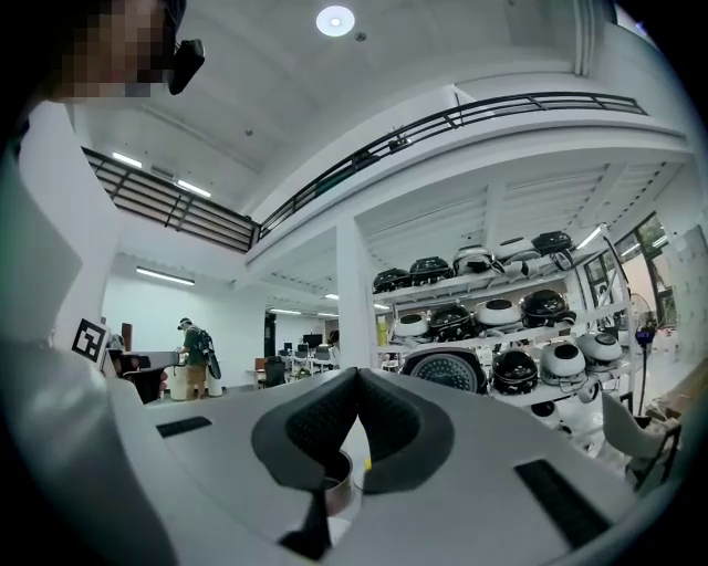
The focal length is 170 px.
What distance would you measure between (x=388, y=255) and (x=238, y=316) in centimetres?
394.3

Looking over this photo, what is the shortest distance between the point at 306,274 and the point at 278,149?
11.088 ft

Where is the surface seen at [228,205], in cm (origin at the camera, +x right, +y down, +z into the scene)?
(-436.1, -283.4, 447.7)

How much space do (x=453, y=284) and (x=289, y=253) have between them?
204.0 cm

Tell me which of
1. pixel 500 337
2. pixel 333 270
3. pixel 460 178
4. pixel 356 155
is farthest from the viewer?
pixel 333 270

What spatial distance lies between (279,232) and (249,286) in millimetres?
2802

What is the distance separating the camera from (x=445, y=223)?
2.113m

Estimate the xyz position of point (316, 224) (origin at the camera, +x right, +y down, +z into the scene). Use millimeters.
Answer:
(-480, -755, 1874)

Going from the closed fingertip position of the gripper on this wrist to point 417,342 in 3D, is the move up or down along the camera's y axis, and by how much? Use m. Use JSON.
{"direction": "down", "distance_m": 0.334}

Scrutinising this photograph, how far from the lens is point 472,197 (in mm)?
1594

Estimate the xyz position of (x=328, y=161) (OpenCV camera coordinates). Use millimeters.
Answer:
(-707, -3036, 3405)

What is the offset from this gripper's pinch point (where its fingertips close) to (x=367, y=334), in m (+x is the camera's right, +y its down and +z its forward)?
(0.091, 0.322, 1.236)

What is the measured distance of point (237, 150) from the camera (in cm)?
306.0

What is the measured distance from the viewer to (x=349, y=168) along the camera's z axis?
2.138 m

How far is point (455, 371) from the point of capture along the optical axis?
492 millimetres

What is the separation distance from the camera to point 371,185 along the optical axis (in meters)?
1.506

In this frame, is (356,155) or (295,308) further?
(295,308)

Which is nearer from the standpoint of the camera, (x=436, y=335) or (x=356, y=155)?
(x=436, y=335)

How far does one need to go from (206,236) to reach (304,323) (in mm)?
5659

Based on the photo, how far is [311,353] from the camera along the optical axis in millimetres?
6254

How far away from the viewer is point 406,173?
1.311m

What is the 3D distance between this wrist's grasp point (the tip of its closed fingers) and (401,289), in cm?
121.3

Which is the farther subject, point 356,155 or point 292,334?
point 292,334

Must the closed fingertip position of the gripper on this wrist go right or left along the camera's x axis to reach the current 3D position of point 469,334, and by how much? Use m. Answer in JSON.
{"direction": "right", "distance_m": 0.765}

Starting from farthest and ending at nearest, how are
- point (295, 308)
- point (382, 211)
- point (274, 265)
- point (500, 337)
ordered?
point (295, 308)
point (274, 265)
point (382, 211)
point (500, 337)

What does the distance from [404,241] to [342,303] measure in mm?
1676

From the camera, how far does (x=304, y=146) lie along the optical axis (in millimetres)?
3040
